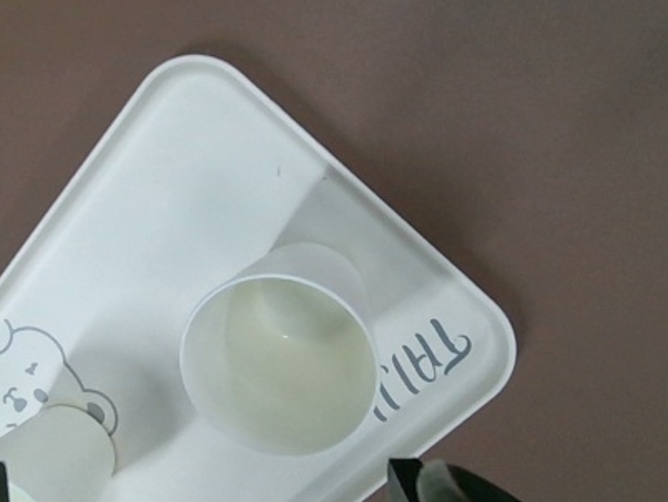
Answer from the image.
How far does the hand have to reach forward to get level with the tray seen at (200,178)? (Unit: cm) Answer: 16.2
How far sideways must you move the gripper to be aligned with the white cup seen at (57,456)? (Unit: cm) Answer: left by 7.9
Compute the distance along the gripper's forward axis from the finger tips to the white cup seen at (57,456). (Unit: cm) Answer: 15.2
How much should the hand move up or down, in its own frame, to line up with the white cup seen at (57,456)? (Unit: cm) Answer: down by 6.9
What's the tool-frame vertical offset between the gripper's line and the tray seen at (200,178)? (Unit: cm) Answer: up by 6.9
